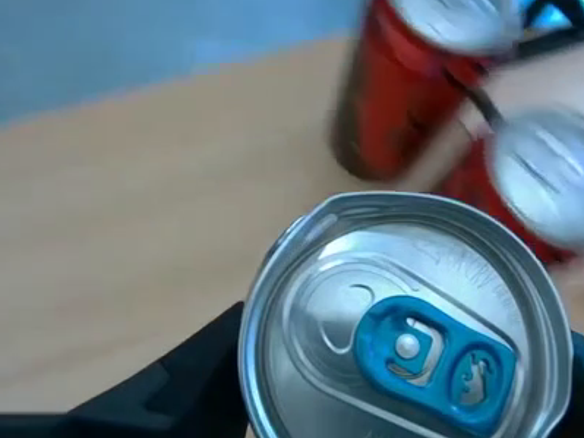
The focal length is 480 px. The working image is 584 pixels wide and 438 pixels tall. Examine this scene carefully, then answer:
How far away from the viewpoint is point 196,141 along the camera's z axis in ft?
0.94

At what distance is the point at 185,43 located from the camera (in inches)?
57.63

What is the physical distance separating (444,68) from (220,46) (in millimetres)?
1392

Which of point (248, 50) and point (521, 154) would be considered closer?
point (521, 154)

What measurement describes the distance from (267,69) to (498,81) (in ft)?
1.04

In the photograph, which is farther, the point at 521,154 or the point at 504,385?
the point at 521,154

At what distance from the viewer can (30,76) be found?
1.38 metres

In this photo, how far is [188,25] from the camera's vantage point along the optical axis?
1489 millimetres

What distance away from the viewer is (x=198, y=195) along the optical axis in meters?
0.27

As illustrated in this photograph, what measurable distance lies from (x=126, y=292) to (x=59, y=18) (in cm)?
148.3

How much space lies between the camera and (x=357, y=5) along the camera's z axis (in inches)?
62.49

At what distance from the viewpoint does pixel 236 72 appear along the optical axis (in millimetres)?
306

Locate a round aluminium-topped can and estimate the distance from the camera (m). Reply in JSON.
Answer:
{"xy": [409, 346], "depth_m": 0.072}

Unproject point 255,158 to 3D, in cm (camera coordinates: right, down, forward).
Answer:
(-2.1, -3.6, 28.6)

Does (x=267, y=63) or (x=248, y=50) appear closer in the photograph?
(x=267, y=63)

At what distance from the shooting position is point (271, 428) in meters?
0.07

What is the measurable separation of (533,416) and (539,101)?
0.52 m

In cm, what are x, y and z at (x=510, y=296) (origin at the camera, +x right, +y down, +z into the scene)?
(3.6, 1.3, 7.6)
